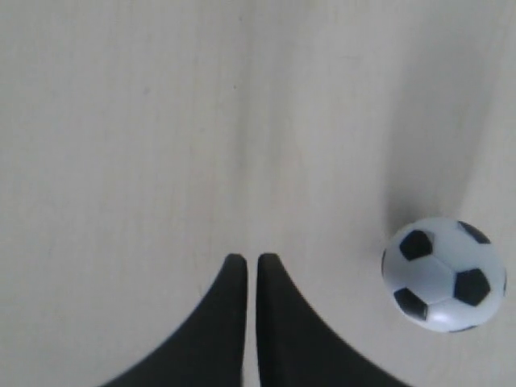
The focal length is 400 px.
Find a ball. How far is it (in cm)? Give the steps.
Pixel: (443, 270)
Edges: (393, 300), (494, 250)
Apparent size = √((494 - 393)² + (300 - 250)²) = 113 px
Real size ≈ 3.2 cm
Distance from the camera = focal length · real size / apparent size = 400 · 3.2 / 113 = 11.3 cm
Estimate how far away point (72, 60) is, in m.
0.123
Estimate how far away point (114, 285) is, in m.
0.137
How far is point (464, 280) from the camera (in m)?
0.112
